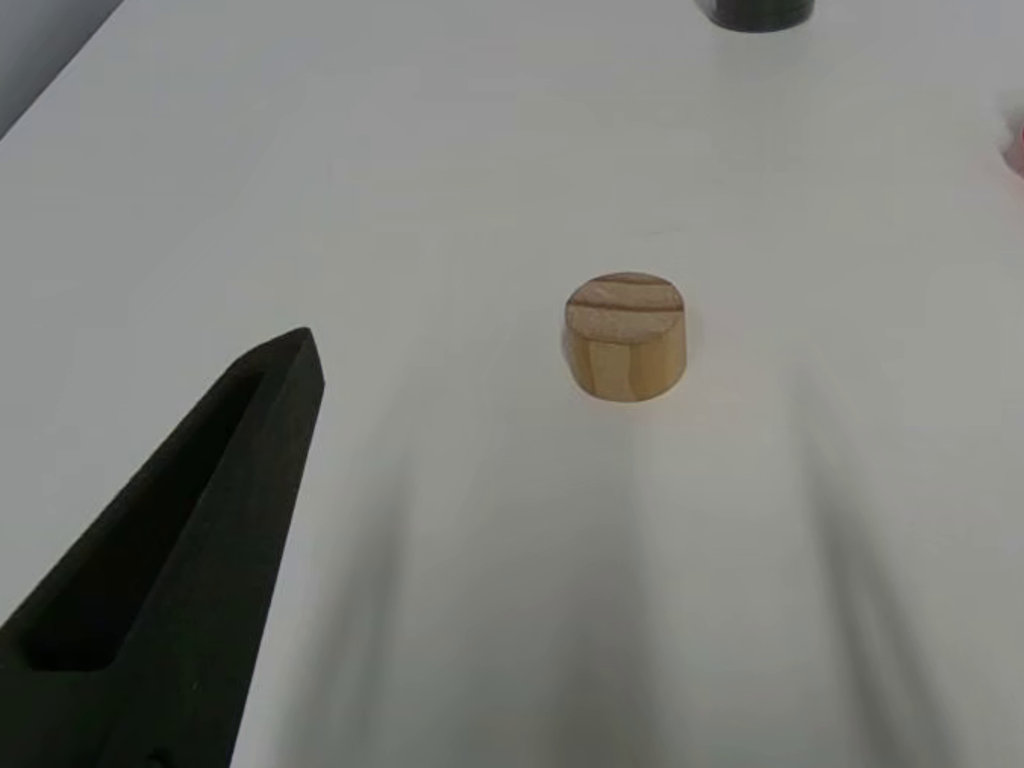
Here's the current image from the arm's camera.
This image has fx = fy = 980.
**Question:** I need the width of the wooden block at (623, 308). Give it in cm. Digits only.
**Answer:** 3.1

